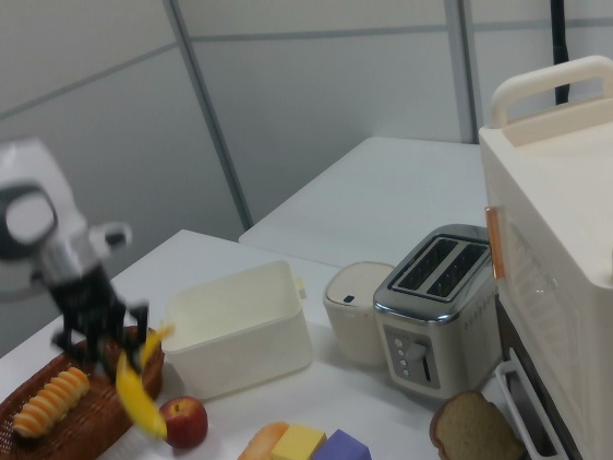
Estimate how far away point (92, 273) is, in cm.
85.7
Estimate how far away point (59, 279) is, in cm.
84.7
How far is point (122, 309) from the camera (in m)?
0.896
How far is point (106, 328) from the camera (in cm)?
89.3
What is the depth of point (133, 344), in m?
0.921
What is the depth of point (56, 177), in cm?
81.5
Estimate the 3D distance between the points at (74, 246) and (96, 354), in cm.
16.8
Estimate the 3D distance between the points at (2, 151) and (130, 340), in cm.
30.5
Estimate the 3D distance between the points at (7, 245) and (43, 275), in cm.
11.3
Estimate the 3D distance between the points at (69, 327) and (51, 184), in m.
0.202
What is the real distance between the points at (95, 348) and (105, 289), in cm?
9.0
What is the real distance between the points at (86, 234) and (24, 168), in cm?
11.2
